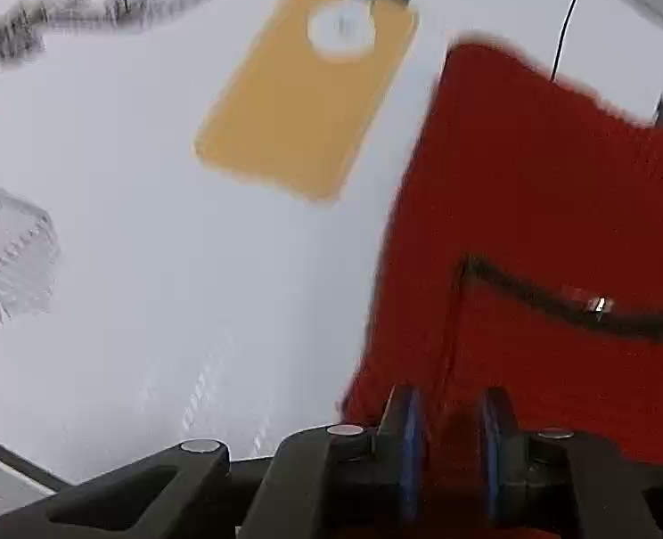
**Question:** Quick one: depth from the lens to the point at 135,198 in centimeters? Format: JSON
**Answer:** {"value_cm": 23.5}

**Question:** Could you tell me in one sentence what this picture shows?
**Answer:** A dark two-fingered gripper is over a red fabric item with a dark zipper-like strip, on a white surface that also has a flat yellowish-orange object with a white circle on it.

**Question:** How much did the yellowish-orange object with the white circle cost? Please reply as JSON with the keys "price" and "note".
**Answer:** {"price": null, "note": "The price can't be told from the photo."}

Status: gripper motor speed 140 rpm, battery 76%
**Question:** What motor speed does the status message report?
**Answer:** 140 rpm

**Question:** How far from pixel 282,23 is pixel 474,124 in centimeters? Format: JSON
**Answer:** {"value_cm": 9.6}

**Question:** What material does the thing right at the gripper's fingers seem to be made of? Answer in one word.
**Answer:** Fabric

